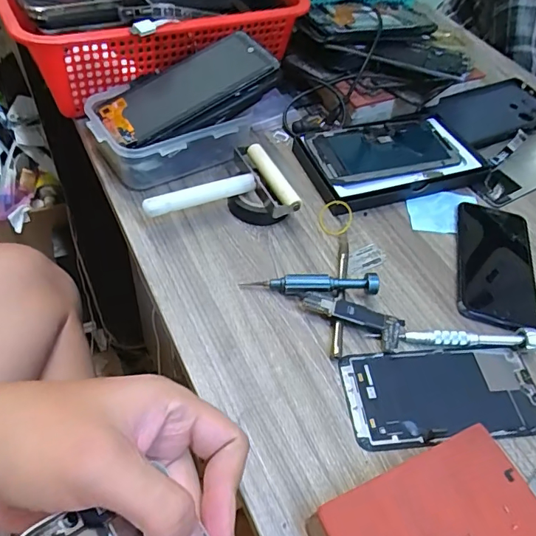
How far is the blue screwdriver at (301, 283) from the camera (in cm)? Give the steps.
Opposite edges: (239, 284), (379, 284)
Actual span across the view: about 10.9 cm
Span in pixels = 379 - 239 = 140 px
Focal length: about 470 px
Depth = focal length * actual span / span in pixels = 470 * 10.9 / 140 = 36.6 cm
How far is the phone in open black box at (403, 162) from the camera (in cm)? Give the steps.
Opposite edges: (308, 178), (468, 146)
Actual span across the view: about 16.5 cm
Span in pixels = sqrt((468 - 308)^2 + (178 - 146)^2) = 163 px
Depth = focal length * actual span / span in pixels = 470 * 16.5 / 163 = 47.6 cm
